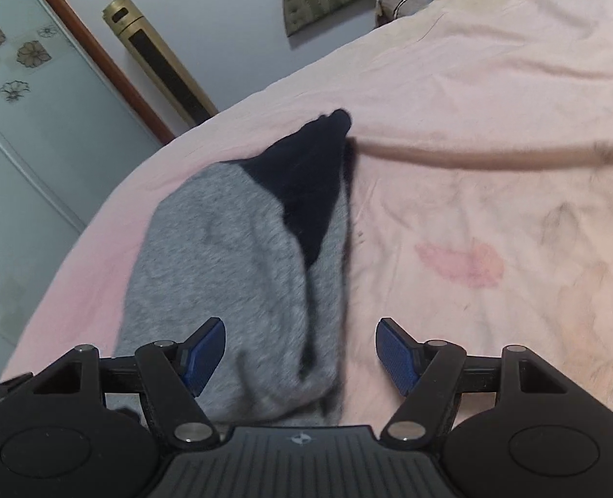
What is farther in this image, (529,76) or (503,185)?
(529,76)

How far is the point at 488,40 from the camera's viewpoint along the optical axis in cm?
31.5

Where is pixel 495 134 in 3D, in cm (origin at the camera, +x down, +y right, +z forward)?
(-7.4, 12.4, 20.6)

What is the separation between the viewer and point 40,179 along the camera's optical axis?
36.29 inches

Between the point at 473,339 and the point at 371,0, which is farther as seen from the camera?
the point at 371,0

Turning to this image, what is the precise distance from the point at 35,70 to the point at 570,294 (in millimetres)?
1598

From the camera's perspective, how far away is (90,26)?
3.958 ft

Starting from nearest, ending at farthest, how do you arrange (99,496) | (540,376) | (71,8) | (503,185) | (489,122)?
1. (99,496)
2. (540,376)
3. (503,185)
4. (489,122)
5. (71,8)

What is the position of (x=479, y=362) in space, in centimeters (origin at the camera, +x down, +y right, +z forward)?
(3.1, 4.8, 8.9)

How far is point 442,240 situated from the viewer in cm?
19.2

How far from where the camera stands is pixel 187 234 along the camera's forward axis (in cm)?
27.3

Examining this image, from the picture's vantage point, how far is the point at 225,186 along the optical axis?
0.964 feet

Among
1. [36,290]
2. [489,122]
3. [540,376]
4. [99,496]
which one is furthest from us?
[36,290]

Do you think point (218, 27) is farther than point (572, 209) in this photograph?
Yes

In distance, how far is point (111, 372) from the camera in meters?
0.082

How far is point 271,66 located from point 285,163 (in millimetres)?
1295

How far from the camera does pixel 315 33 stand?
1.257m

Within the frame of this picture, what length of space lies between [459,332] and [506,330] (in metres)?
0.022

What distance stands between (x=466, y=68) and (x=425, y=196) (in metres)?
0.174

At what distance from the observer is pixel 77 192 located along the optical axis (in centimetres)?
105.8

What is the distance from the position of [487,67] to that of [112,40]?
5.333 feet

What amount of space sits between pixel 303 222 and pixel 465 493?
181 mm

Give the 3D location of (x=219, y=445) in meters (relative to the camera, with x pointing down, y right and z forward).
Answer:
(0.034, -0.015, 0.055)
